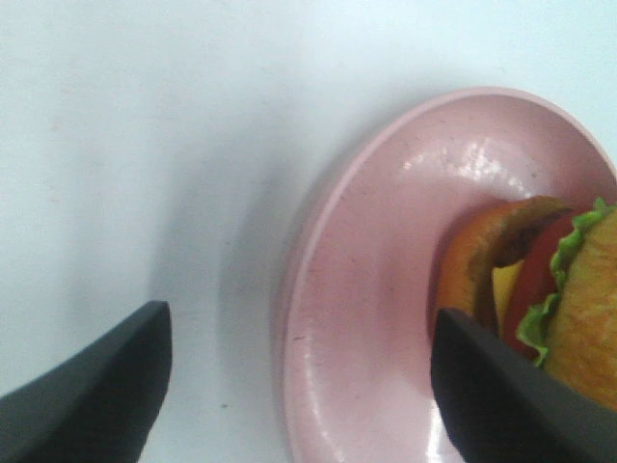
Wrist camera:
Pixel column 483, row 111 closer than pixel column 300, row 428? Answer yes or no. no
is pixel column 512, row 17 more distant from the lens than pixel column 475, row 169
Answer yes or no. yes
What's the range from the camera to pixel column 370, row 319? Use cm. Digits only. 17.8
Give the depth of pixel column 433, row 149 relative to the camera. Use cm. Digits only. 18.9
